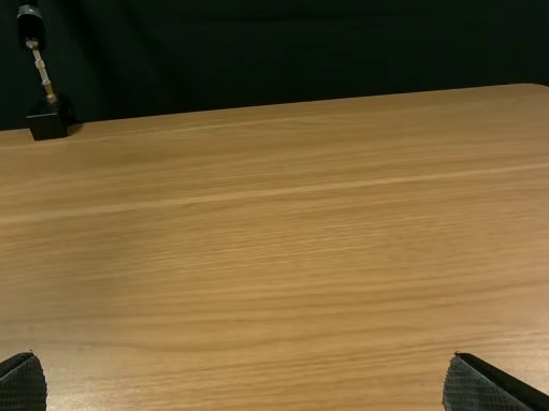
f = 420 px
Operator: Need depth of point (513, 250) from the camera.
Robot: ~33.8 cm
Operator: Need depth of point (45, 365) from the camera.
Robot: ~25.6 cm
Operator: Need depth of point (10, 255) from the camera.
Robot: ~34.7 cm
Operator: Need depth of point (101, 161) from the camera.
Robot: ~48.5 cm
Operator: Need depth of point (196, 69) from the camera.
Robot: ~67.0 cm
